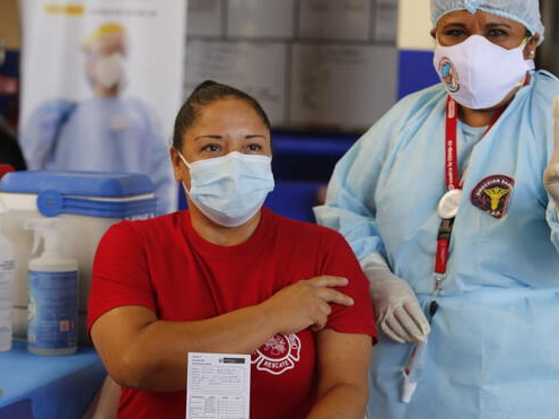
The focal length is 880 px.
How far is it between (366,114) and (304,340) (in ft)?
10.7

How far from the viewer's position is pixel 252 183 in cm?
158

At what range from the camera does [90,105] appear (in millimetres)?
4358

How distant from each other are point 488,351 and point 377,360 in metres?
0.24

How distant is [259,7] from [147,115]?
3.15ft

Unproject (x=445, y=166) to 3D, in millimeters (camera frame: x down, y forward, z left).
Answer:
(-89, 1833, -345)

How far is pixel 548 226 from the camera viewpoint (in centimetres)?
173

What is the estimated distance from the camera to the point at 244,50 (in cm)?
480

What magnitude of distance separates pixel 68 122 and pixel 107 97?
0.75ft

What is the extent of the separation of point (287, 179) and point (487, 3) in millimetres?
3091

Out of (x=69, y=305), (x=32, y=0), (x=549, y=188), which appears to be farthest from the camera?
(x=32, y=0)

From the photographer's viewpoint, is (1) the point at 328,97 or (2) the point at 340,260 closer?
(2) the point at 340,260

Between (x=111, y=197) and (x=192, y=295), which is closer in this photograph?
(x=192, y=295)

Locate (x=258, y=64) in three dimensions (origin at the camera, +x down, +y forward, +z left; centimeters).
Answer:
(-79, 481, 12)

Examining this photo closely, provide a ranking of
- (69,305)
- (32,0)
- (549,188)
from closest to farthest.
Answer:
1. (549,188)
2. (69,305)
3. (32,0)

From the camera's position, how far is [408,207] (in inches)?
72.4

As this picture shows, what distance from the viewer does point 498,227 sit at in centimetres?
174

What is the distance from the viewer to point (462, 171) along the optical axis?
1.82 metres

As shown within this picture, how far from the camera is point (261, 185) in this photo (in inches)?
62.8

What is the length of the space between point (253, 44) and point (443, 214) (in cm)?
317

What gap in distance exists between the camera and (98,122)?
4.34 metres

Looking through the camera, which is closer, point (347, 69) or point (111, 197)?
point (111, 197)

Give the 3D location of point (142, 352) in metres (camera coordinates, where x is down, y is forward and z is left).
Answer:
(0.24, 1.45, 0.22)
